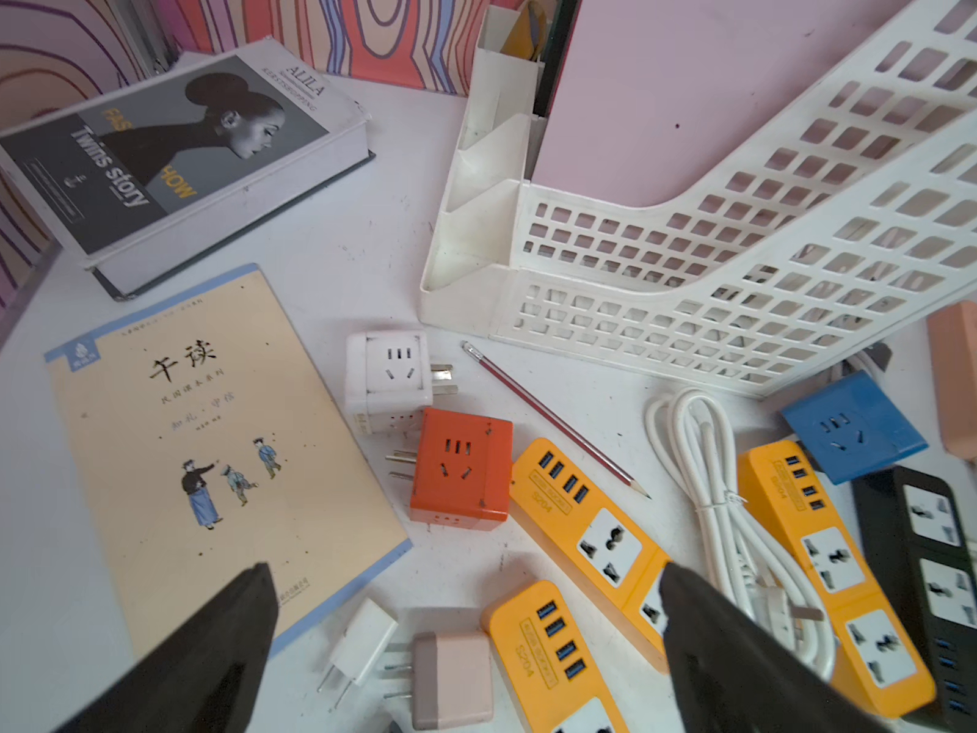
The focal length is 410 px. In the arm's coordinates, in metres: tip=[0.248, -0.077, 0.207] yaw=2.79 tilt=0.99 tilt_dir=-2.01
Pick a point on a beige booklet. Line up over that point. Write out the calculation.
Beige booklet: at (226, 474)
Where the gripper would land: (420, 604)
Offset right in the image ≈ -0.139 m
Offset up in the image ≈ 0.074 m
Image right, in the arm's axes = (cos(yaw), sin(yaw)) = (cos(2.79), sin(2.79)) = (-0.939, 0.344)
Image up, in the arm's axes = (-sin(yaw), cos(yaw)) = (-0.344, -0.939)
Move = offset right · image right + offset up · image up = -0.139 · (-0.939, 0.344) + 0.074 · (-0.344, -0.939) = (0.105, -0.117) m
New position = tip + move = (0.248, -0.077) + (0.105, -0.117) = (0.353, -0.194) m
Distance to move = √(0.105² + (-0.117)²) = 0.157 m
Lined up to begin with (within 0.02 m)? 0.157 ≥ 0.02, so no
